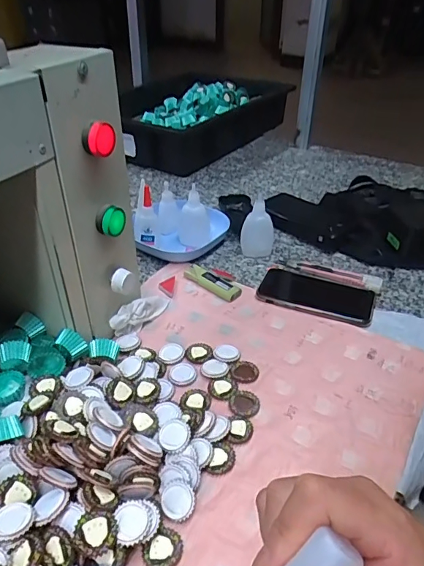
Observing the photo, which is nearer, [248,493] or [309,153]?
[248,493]

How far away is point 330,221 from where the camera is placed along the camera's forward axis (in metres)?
0.674

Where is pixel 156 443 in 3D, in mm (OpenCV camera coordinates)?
(-46, 133, 370)

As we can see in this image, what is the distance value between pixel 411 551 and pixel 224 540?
0.177 m

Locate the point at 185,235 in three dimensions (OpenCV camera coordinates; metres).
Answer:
(-0.040, -0.072, 0.676)

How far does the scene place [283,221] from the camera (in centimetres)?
69.0

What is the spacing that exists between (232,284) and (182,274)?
2.78 inches

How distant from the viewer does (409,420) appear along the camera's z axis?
418 millimetres

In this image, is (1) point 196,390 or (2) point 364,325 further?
(2) point 364,325

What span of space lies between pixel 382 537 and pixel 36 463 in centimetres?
24.6

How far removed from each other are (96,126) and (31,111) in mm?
56

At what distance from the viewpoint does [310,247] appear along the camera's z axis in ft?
2.182

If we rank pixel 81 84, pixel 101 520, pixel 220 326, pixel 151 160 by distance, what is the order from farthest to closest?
1. pixel 151 160
2. pixel 220 326
3. pixel 81 84
4. pixel 101 520

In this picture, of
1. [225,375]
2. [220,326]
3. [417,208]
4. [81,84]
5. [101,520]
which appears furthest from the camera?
[417,208]

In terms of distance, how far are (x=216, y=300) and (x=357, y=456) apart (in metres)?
0.245

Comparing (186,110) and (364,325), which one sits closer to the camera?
(364,325)

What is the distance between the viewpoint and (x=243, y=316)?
0.535 m

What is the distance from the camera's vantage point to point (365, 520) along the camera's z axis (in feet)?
0.607

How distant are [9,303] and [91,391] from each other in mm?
148

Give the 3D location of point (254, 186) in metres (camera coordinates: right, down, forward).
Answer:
(0.081, -0.184, 0.853)

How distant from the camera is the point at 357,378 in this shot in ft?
1.498

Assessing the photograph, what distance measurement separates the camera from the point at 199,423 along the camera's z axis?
0.396 metres

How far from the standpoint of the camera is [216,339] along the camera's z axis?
1.650 ft
